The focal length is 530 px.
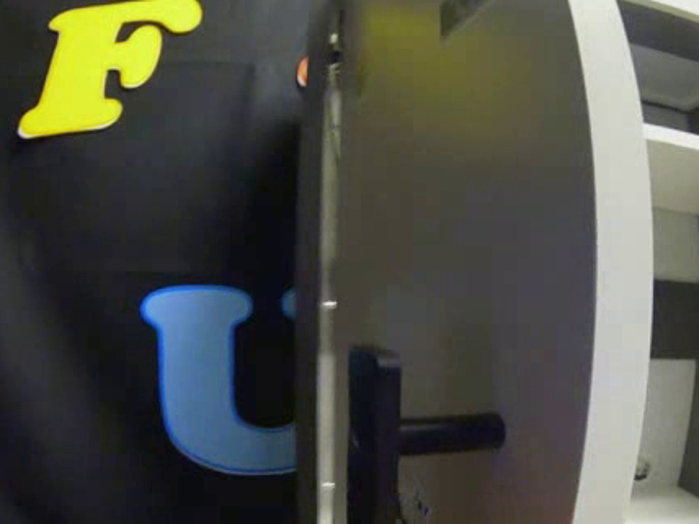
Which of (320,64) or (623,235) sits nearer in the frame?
(623,235)

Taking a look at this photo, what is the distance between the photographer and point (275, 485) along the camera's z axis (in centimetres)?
68.3

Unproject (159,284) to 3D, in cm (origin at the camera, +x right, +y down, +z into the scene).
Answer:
(-26.8, 2.8, 70.6)

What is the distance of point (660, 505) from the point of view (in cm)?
54.0

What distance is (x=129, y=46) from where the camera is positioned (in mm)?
756

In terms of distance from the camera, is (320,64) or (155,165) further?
(155,165)

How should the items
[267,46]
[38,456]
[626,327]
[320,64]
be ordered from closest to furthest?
[626,327]
[320,64]
[38,456]
[267,46]

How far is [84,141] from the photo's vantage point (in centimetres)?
71.8

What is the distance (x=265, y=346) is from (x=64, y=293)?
0.312 metres

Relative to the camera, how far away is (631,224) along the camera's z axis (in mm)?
93

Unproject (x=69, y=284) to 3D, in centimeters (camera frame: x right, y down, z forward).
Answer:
(-40.3, 1.9, 68.2)

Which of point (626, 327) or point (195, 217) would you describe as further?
point (195, 217)

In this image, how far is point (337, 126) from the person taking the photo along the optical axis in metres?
0.331

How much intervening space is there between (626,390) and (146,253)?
711 millimetres

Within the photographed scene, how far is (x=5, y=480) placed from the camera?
2.007ft

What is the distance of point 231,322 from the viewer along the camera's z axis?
2.337 ft

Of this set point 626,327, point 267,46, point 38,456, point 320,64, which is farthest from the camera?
point 267,46

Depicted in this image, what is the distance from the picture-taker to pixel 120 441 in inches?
26.09

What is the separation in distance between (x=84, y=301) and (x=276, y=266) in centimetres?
28.6

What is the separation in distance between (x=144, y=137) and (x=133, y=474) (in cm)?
57.0

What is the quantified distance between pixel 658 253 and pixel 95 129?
0.852 metres

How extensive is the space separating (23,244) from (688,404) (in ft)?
3.337

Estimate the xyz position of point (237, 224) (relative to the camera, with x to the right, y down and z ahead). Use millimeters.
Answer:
(-158, -65, 738)
